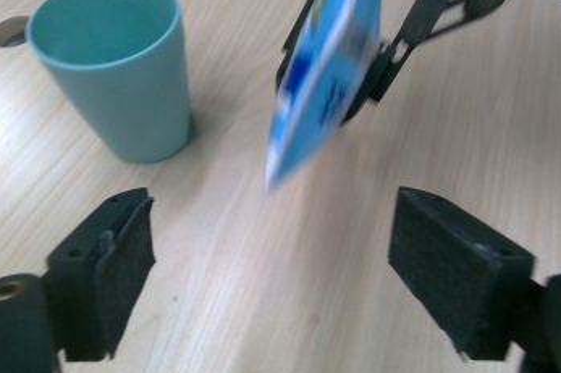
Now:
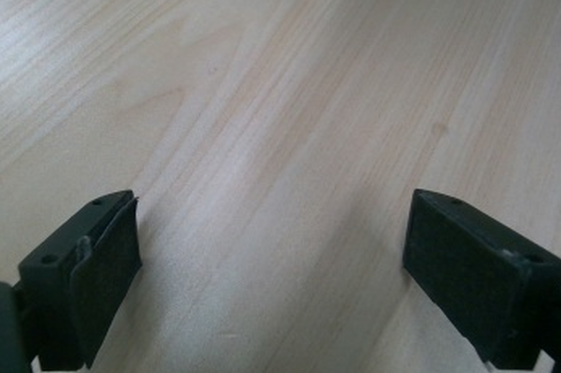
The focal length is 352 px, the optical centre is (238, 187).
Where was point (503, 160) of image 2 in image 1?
[353, 335]
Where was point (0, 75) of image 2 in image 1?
hidden
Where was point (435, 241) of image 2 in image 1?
on the gripper
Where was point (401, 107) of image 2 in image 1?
[291, 306]
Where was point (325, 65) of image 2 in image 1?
[244, 281]
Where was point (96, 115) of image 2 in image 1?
hidden
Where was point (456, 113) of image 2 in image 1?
[325, 304]
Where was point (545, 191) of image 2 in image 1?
[376, 354]
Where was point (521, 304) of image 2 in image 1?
on the gripper
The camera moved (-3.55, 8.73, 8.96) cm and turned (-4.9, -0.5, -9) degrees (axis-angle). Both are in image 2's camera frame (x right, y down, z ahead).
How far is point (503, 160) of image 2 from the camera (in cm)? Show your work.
Match in image 1: (353, 335)
Lens distortion: small
Without the rotation = (353, 335) rotated by (4.9, 0.5, 9) degrees = (331, 317)
Parallax in x = 331 − 503 = -172 px
Pixels from centre = 331 − 238 = 93 px
Depth = (focal length × move right − pixels from centre × move ahead) / parallax = (352 × (-3.55) − 93 × 8.96) / (-172) = (-1249.6 − 833.28) / (-172) = -2082.88 / (-172) = 12.1 cm
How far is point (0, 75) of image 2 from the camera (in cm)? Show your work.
Match in image 1: hidden, so can't triangulate
Depth by eye ≈ 13.1 cm
